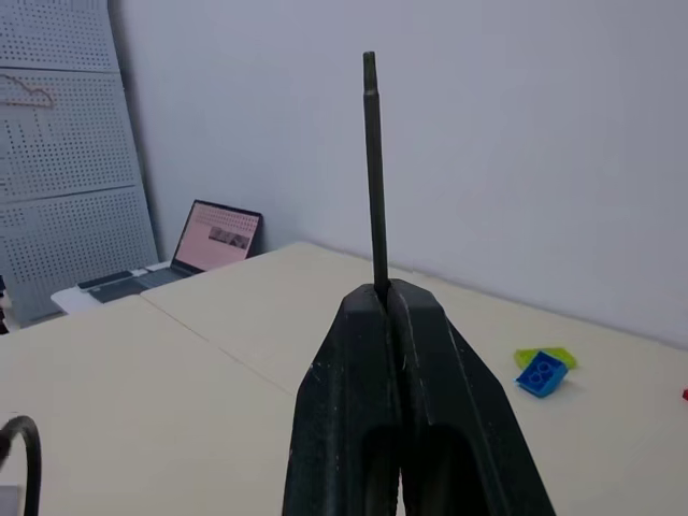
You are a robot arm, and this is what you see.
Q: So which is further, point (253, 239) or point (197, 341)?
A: point (253, 239)
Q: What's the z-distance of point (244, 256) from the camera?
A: 1.086 meters
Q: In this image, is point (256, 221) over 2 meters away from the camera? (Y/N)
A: N
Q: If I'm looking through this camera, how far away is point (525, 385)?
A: 0.470 meters
